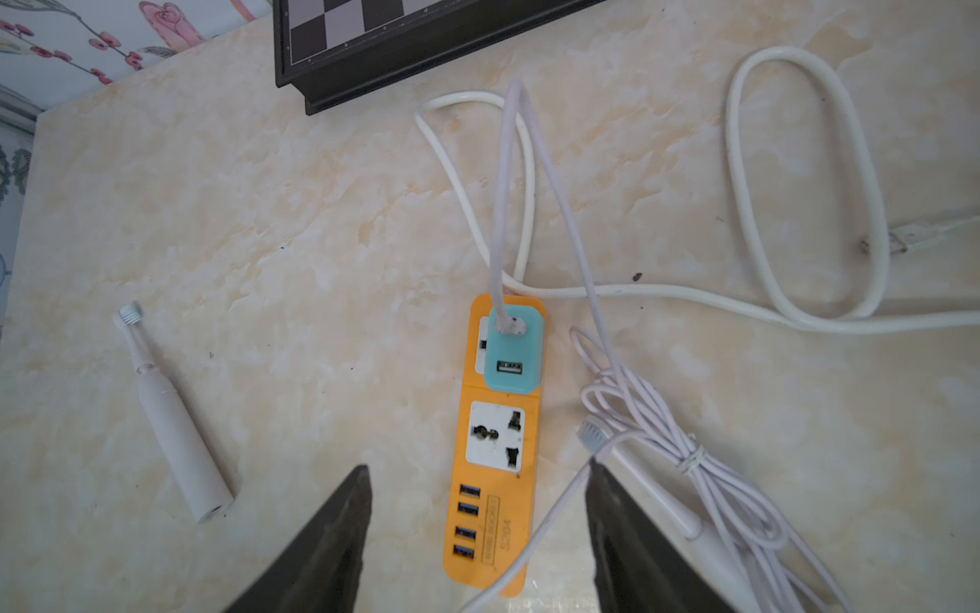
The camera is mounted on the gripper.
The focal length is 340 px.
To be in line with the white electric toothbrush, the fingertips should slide 9.7 inches to the left.
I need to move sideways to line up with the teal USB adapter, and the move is 0.6 inches to the right.
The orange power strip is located 4.5 inches from the end effector's fingertips.
